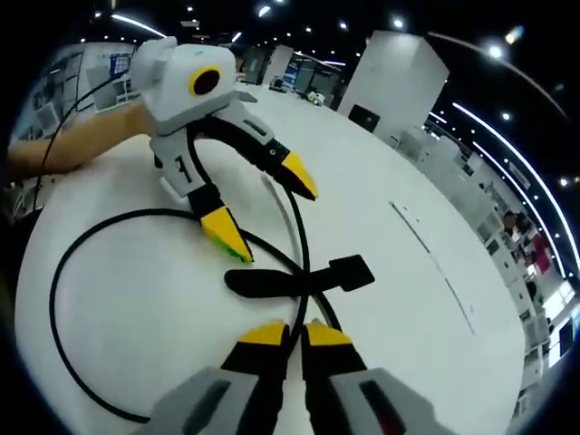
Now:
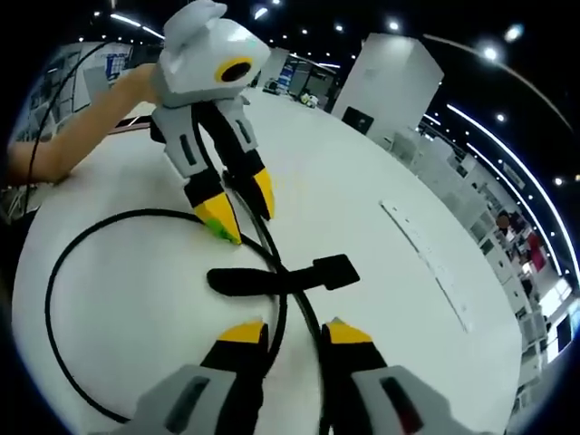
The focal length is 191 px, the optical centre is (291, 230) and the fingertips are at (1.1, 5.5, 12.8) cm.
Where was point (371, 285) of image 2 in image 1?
[384, 286]
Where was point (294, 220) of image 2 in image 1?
[309, 220]
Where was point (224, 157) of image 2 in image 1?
[241, 151]
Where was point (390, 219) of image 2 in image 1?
[401, 219]
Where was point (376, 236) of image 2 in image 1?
[388, 236]
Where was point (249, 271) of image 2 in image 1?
[269, 272]
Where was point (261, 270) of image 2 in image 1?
[280, 271]
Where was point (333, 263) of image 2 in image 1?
[348, 264]
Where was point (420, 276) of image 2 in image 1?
[430, 277]
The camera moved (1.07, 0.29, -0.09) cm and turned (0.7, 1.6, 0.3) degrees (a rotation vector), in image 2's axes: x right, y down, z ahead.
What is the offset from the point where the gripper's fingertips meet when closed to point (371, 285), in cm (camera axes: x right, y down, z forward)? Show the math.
Same point in image 1: (384, 286)
Lens distortion: too large to triangulate
Depth by eye ≈ 18.3 cm
Right of the camera ≈ 8.3 cm
Down from the camera ≈ 5.9 cm
Offset = (right, down, depth) - fingertips = (8.3, 5.9, 18.3) - (1.1, 5.5, 12.8) = (7.2, 0.4, 5.5) cm
Between the fingers? no
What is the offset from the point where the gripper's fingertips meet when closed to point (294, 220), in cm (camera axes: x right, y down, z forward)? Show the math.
Same point in image 1: (309, 220)
Lens distortion: too large to triangulate
Depth by eye ≈ 21.5 cm
Right of the camera = (x - centre x) × depth / focal length = (294 - 291) × 21.5 / 191 = 0.3 cm
Down from the camera = (y - centre y) × depth / focal length = (220 - 230) × 21.5 / 191 = -1.1 cm
Offset = (right, down, depth) - fingertips = (0.3, -1.1, 21.5) - (1.1, 5.5, 12.8) = (-0.8, -6.6, 8.7) cm
Between the fingers? no
